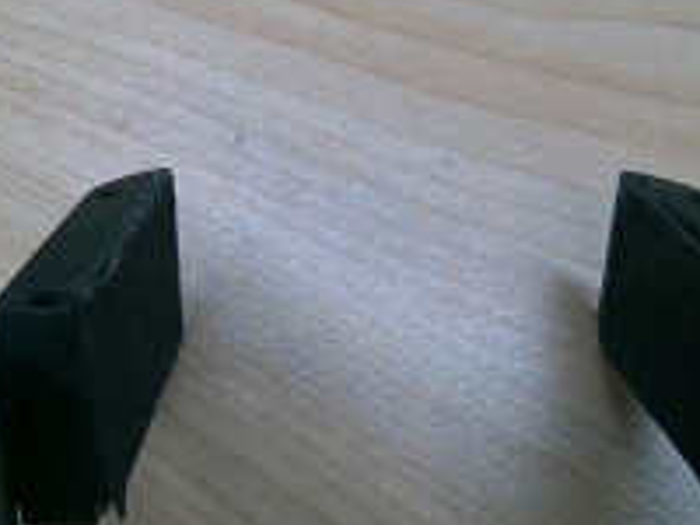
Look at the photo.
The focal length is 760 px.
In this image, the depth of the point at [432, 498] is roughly 9.8 centimeters.
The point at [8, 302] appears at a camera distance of 6.4 centimeters.
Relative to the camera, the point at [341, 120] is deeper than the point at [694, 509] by 2.3 centimeters.
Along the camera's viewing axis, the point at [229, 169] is 11.7 centimeters out.
